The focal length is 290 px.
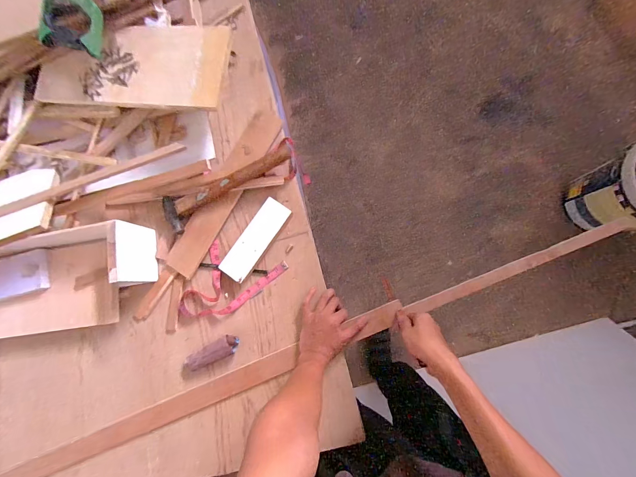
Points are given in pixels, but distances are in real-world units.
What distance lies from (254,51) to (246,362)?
722mm

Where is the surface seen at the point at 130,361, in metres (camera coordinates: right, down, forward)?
(-0.427, 0.279, 0.664)

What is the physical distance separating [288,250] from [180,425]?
438 millimetres

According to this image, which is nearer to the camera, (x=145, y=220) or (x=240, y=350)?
(x=240, y=350)

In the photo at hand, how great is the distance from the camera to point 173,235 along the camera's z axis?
2.147 ft

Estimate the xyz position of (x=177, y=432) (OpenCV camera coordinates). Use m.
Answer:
(-0.301, 0.412, 0.621)

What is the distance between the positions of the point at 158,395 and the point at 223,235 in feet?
1.246

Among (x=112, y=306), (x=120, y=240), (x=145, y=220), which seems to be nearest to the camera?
(x=120, y=240)

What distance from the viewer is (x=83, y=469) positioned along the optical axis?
2.091ft

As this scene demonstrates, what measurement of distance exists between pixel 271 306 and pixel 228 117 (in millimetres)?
449

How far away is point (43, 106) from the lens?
64.4 cm

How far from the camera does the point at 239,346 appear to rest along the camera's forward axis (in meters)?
0.623

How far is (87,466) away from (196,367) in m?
0.340

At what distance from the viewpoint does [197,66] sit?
0.595 metres

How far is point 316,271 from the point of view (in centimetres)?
61.8

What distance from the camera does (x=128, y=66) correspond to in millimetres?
611

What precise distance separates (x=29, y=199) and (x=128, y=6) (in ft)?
1.480

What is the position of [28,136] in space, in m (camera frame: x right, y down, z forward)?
(-0.668, -0.235, 0.671)

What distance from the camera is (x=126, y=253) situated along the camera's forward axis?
0.588 m

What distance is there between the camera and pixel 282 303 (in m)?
0.627

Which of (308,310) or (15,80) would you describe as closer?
(308,310)

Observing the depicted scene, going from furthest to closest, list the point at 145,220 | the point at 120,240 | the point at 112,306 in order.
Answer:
the point at 145,220
the point at 112,306
the point at 120,240

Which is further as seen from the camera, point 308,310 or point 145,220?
point 145,220
